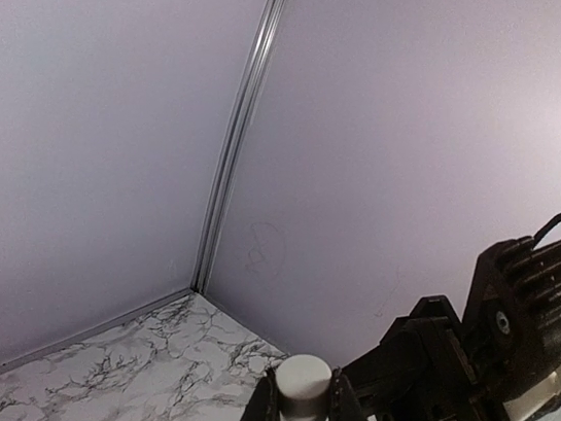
the spot at 16,176 distance from viewpoint ... 16.4 inches
the spot at 212,302 behind the spot at 249,415 (depth) ... 32.7 inches
the spot at 38,179 depth (from camera) ... 17.7 inches
